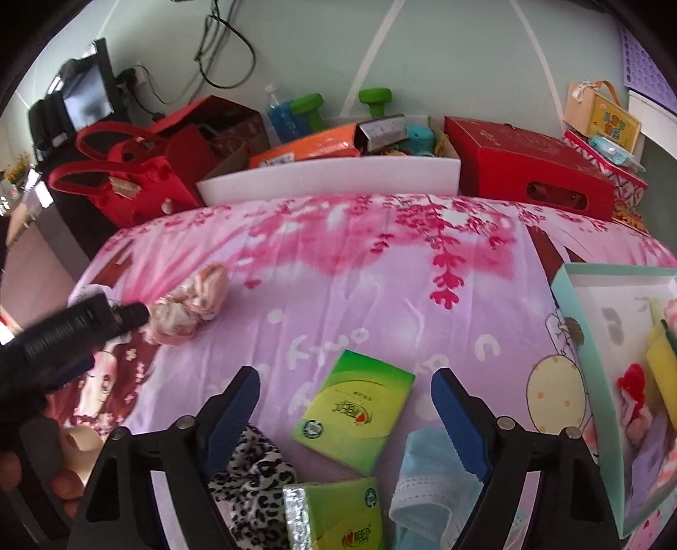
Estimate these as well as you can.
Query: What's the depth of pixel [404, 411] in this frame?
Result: 14.7 centimetres
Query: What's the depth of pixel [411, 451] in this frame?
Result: 9.5 centimetres
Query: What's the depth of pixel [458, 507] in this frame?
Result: 7.3 centimetres
